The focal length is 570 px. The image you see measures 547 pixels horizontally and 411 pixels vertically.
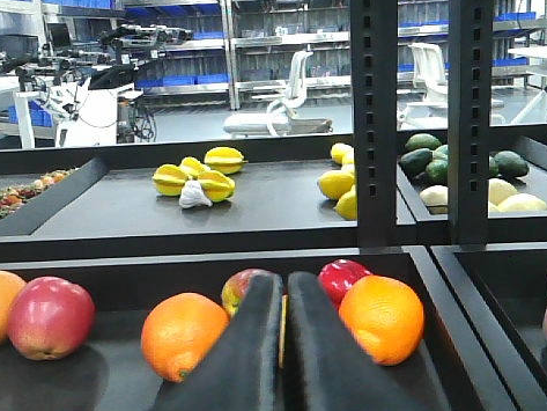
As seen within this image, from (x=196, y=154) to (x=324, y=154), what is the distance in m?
0.34

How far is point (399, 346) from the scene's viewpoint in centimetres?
60.5

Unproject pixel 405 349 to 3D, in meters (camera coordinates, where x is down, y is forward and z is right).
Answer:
(0.150, 0.611, 0.139)

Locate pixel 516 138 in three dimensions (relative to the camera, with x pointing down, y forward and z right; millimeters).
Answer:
(-174, 1468, 628)

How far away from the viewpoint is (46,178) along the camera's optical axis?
1.41 m

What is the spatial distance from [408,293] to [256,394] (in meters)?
0.58

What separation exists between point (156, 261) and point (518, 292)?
0.48 m

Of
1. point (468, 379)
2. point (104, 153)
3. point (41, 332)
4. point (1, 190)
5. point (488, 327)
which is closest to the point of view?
point (468, 379)

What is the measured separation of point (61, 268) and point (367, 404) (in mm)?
782

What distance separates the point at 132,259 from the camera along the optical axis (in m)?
0.80

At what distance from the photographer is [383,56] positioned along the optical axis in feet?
2.32

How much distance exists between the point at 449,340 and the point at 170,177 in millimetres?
847

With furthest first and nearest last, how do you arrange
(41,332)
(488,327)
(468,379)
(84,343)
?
(84,343) > (41,332) > (488,327) > (468,379)

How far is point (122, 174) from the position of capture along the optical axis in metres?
1.53

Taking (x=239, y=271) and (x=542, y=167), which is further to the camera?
(x=542, y=167)

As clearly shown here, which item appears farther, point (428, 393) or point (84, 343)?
point (84, 343)

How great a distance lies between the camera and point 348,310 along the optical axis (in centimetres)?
62.7

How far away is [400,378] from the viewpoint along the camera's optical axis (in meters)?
0.61

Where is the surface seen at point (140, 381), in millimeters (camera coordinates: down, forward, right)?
(191, 645, -144)

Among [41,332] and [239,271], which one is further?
[239,271]

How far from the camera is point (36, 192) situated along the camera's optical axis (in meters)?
1.35

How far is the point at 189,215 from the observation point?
1.16 m
